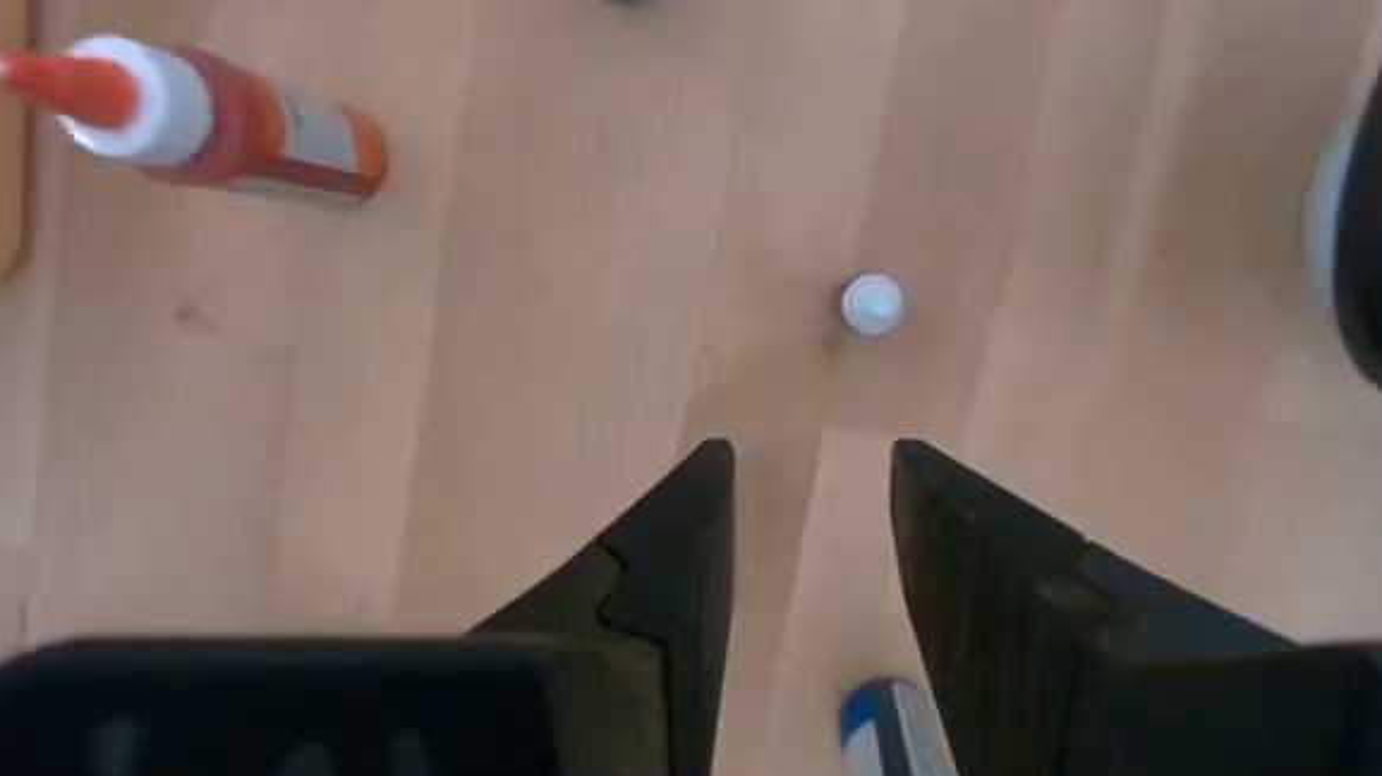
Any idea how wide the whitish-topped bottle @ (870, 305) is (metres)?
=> Something like 0.020 m.
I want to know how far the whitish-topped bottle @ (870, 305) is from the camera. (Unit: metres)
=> It's 0.228 m away.
